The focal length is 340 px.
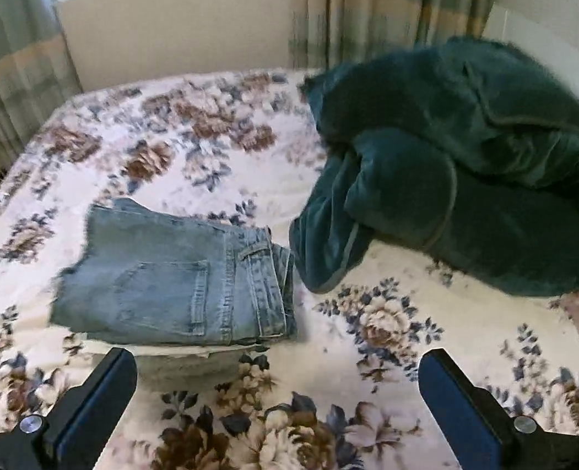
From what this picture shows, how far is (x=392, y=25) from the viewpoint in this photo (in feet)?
4.155

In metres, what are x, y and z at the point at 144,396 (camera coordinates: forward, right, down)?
(0.509, -0.256, 0.283)

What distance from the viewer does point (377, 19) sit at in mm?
1253

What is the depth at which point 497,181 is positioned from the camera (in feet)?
2.053

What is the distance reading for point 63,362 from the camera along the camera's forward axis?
1.737 ft

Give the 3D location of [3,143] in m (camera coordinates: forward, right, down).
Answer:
(1.494, -1.764, -0.609)

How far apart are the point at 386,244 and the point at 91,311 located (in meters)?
0.602

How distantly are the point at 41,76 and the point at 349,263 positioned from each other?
1816mm

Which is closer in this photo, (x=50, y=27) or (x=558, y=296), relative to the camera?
(x=558, y=296)

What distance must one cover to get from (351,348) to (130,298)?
39.2 centimetres

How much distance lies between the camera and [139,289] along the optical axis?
0.433 m

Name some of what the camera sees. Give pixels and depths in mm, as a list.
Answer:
- bed [389,321]: 623 mm
- dark green plush blanket [465,165]: 605 mm

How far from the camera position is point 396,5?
1.180 m

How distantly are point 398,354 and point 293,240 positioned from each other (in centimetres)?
31.8

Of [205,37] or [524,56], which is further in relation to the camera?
[205,37]

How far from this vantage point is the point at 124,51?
1356 mm

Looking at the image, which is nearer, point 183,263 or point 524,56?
point 183,263

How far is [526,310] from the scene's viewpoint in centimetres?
63.1
